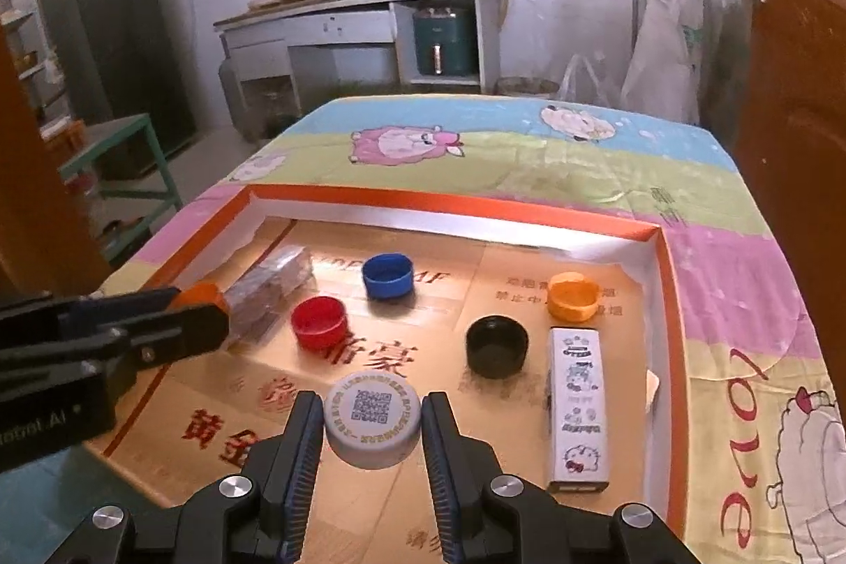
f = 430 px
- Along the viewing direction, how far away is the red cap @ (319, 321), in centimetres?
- ~22.5 centimetres
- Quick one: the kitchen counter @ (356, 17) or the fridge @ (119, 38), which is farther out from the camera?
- The fridge
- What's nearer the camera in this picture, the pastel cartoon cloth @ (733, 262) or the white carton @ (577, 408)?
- The white carton
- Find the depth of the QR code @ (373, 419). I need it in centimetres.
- ~12.0 centimetres
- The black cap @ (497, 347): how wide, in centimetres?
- ~2.9 centimetres
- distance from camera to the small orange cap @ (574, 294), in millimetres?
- ~214 millimetres
